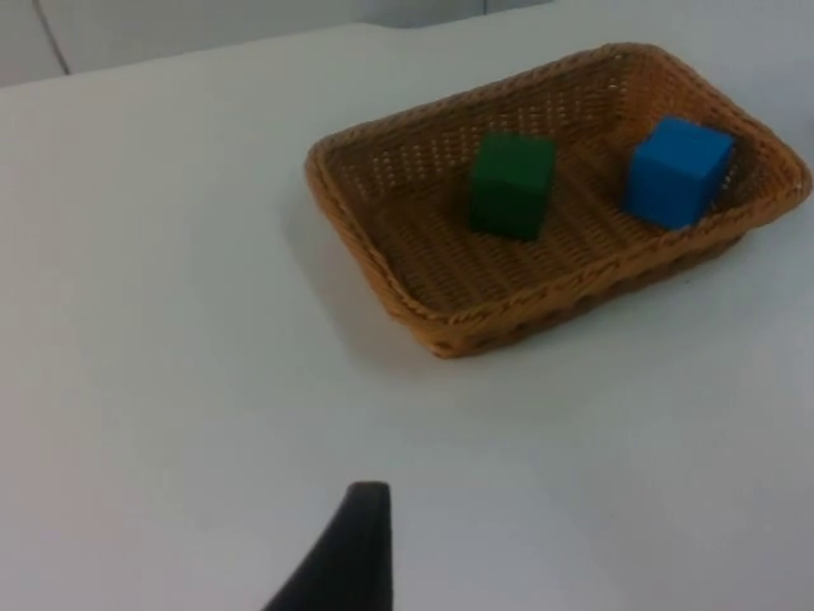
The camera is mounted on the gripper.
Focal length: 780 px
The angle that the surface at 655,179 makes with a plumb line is 0 degrees.
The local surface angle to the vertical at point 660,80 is 18 degrees.
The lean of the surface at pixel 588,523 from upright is 90 degrees.
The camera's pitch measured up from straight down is 41 degrees.
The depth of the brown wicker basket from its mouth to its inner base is 6 centimeters.
